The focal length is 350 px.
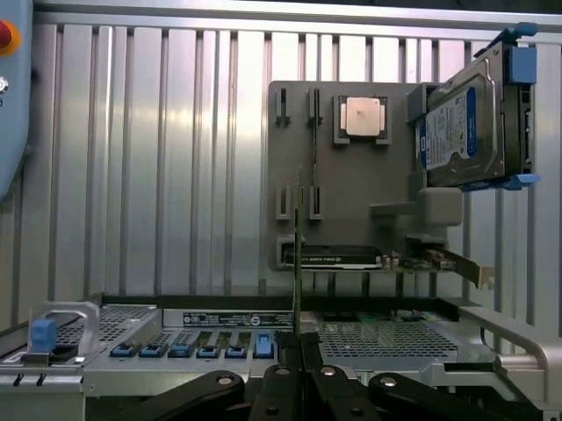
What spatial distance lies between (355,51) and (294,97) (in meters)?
0.094

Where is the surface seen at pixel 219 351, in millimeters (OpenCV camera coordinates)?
(-46, 104, 262)

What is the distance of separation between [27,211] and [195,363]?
11.48 inches

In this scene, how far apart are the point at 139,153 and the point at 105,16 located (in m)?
0.165

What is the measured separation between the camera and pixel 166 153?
394 millimetres

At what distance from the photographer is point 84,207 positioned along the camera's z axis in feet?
1.278

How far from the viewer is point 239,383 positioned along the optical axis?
0.099 metres

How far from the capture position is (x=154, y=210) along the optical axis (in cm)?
39.2

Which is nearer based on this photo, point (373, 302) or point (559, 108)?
point (373, 302)

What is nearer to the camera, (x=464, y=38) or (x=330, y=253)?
(x=330, y=253)

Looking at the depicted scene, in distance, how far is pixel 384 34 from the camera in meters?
0.407

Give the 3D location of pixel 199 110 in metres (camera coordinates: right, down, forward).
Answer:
(-0.093, -0.120, 0.398)

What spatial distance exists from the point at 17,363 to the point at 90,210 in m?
0.195

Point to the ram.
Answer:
(298, 263)

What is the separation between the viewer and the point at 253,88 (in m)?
0.400

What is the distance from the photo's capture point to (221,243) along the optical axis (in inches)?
15.54

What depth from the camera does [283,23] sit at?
404 mm

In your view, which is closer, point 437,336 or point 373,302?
point 437,336
